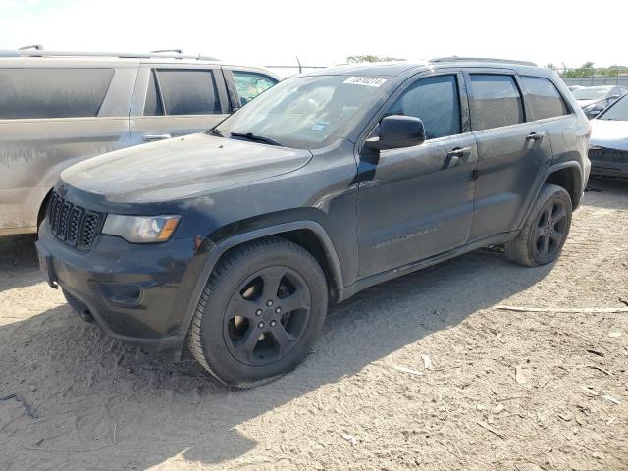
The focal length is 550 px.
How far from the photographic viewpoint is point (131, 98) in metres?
5.27

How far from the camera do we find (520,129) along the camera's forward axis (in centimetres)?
443

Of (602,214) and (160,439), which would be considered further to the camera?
(602,214)

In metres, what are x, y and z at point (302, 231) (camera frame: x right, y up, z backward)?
(-0.07, 0.03, -3.16)

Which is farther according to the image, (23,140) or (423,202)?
(23,140)

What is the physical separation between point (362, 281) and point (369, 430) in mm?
1025

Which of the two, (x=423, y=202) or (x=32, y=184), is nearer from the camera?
(x=423, y=202)

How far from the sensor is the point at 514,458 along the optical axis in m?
2.56

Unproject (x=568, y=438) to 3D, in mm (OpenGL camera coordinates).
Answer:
(1256, -1000, -2697)

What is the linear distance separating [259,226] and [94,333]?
161 cm

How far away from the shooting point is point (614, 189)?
8.30 m

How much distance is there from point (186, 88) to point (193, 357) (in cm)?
341

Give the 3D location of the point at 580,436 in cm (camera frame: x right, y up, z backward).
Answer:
(132, -100, -271)

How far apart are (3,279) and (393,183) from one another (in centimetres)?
355

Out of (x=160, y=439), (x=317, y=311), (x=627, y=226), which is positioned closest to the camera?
(x=160, y=439)

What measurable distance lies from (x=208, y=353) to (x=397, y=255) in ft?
4.73

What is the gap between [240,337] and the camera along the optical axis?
10.1 feet

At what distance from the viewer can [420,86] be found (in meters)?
3.79

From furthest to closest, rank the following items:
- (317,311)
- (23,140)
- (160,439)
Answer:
1. (23,140)
2. (317,311)
3. (160,439)

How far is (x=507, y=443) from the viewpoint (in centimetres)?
266

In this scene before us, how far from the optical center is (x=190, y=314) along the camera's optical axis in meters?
2.78

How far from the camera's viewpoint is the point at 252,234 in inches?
113

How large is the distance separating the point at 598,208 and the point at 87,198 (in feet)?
21.3
